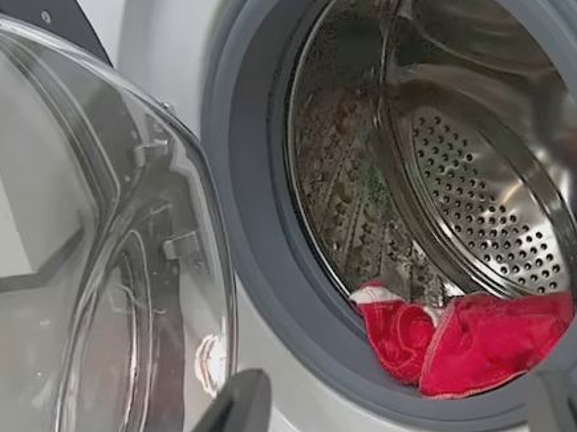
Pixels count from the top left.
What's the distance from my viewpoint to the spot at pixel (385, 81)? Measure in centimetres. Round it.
84 centimetres
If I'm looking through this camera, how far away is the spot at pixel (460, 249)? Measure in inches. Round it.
33 inches
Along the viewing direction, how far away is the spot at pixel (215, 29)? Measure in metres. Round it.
0.49 metres
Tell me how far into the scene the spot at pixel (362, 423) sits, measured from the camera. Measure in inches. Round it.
20 inches
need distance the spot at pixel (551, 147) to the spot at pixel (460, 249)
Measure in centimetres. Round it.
18 centimetres
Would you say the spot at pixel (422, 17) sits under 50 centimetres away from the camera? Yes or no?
no
